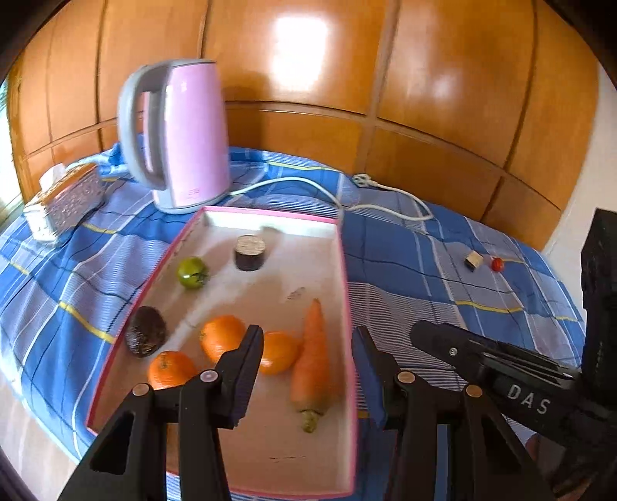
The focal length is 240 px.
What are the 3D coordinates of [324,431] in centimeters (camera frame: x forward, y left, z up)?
(14.3, -1.3, -11.9)

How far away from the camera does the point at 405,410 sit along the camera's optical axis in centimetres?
6.0

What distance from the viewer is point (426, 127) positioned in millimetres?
396

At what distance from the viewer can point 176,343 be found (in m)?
0.178

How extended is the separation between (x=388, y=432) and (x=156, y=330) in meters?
0.203

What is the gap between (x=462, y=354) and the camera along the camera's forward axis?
0.321 feet

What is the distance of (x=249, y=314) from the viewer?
0.214 m

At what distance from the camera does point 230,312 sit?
0.213m

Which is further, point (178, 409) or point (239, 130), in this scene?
point (239, 130)

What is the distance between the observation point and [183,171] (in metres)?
0.285

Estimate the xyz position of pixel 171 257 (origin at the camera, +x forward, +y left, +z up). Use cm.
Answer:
(22.9, 14.7, 1.2)

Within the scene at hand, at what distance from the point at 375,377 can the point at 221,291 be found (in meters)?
0.190

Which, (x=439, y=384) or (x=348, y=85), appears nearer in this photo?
(x=439, y=384)

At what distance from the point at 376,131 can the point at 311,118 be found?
14.1cm

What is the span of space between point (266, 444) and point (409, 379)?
12.1 centimetres

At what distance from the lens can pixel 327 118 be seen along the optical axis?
0.418 metres

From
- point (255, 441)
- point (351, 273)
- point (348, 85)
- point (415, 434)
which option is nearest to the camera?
point (415, 434)
